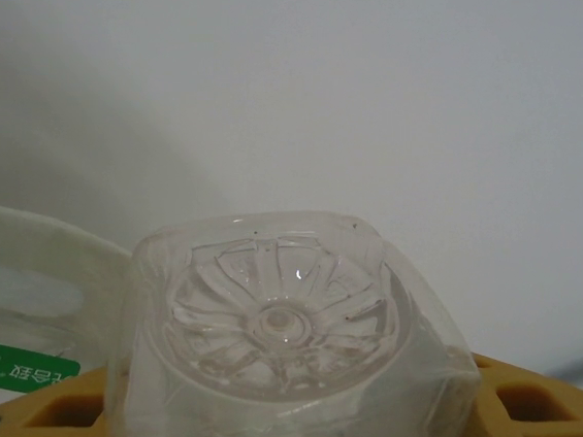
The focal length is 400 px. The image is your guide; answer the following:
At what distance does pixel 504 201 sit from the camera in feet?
1.389

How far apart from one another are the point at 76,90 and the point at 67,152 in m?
0.061

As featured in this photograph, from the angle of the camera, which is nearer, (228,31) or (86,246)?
(86,246)

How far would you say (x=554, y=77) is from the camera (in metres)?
0.340

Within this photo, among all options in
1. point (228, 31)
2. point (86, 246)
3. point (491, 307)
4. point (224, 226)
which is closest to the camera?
point (86, 246)

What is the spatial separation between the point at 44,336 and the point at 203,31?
230 mm

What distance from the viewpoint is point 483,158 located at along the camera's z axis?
0.386 metres

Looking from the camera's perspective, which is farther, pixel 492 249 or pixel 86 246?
pixel 492 249

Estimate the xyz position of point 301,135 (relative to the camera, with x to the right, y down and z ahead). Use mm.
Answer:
(9, -73, 353)

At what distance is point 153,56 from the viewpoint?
30.1 cm

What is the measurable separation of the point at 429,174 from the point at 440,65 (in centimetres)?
10.7

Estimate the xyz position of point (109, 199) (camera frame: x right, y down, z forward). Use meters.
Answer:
(-0.173, -0.018, 0.381)

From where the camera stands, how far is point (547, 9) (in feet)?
0.998

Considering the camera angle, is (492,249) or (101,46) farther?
(492,249)

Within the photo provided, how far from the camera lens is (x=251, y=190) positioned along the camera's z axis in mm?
386

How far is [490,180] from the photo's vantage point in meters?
0.404

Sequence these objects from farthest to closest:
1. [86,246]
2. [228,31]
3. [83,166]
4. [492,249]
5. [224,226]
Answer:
[492,249], [224,226], [83,166], [228,31], [86,246]

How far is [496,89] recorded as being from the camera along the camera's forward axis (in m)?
0.342

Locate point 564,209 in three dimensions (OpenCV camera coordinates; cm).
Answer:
(30.3, -1.0, 44.1)

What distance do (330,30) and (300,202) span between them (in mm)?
161

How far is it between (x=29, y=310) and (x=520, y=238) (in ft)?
1.572

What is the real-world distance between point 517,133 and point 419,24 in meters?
0.149

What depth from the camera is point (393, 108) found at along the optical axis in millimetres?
344
